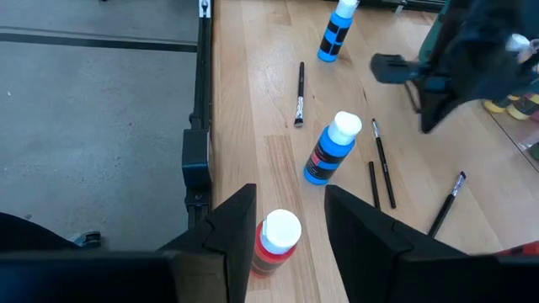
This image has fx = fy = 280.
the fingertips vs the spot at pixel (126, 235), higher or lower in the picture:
higher
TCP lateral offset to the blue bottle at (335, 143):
right by 5 cm
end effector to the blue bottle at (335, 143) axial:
16 cm
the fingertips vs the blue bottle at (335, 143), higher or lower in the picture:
lower
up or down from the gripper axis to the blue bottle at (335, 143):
down
